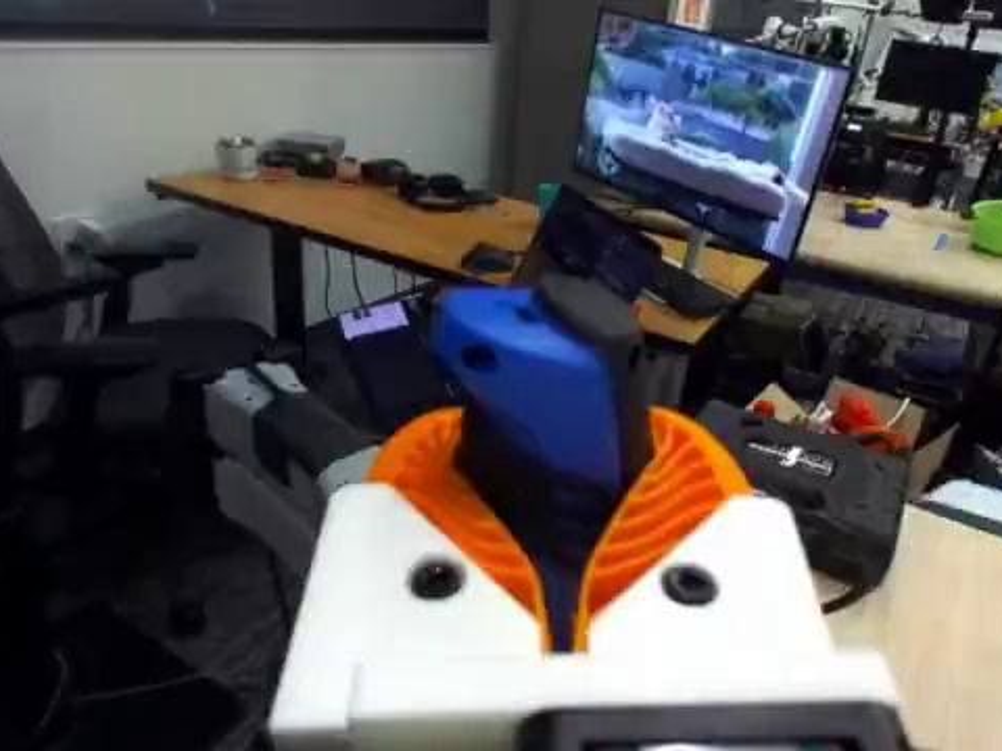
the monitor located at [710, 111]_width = 0.35 m
